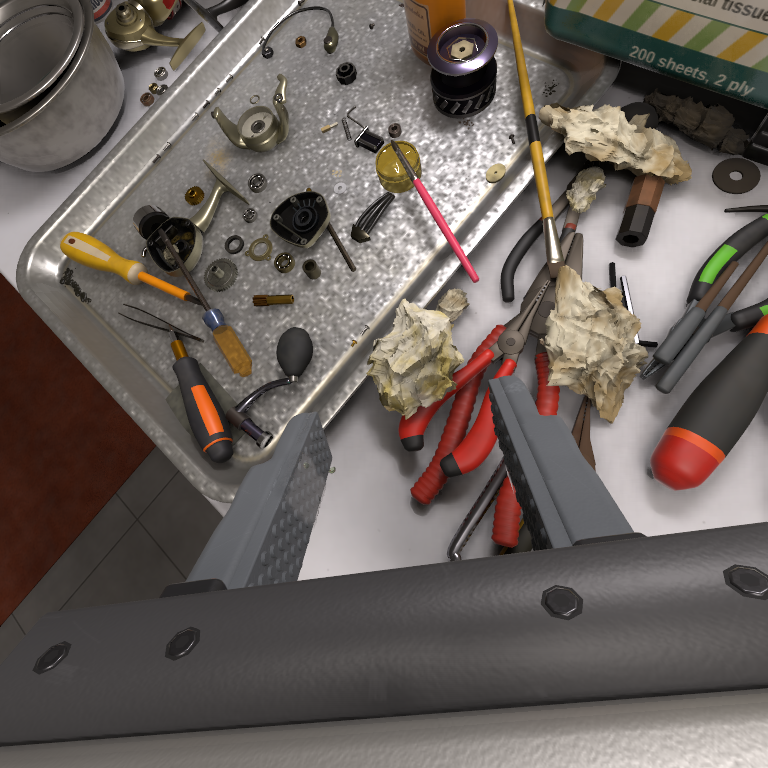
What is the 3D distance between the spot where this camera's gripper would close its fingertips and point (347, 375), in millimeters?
153

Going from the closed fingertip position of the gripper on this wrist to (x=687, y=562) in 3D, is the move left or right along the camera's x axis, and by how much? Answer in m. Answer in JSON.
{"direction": "right", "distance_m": 0.030}

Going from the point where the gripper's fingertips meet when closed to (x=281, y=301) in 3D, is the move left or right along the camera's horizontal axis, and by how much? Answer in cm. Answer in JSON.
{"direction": "left", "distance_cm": 8.6}

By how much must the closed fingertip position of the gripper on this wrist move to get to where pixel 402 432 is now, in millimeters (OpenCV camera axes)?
(4, 18, 125)

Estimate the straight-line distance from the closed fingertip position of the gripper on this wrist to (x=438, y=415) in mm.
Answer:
151

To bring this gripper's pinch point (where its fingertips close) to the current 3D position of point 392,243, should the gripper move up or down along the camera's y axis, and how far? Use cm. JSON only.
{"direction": "up", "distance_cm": 12.0}

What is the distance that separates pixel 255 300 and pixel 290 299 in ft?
0.094

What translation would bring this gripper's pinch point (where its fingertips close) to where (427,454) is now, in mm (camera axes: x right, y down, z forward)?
(21, 34, 142)

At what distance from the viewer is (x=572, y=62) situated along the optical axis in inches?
13.48

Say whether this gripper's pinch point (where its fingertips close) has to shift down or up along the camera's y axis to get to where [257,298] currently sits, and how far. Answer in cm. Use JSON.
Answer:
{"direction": "up", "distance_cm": 7.8}

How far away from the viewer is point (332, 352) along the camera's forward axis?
1.065 ft

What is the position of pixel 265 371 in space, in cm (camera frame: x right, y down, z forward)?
(-8.9, -0.9, 33.2)

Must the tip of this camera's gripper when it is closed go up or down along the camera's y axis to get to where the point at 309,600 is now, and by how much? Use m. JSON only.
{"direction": "down", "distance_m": 0.018}

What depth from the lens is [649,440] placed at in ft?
0.881

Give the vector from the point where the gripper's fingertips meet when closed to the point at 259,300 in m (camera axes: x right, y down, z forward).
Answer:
(-0.103, -0.077, 0.189)

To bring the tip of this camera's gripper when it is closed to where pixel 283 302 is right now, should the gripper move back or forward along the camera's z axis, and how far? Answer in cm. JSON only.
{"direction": "forward", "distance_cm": 18.6}

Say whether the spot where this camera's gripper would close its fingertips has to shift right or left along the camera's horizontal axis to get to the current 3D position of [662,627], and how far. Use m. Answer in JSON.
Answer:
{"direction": "right", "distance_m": 0.023}

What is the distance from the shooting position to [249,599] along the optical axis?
0.065 m
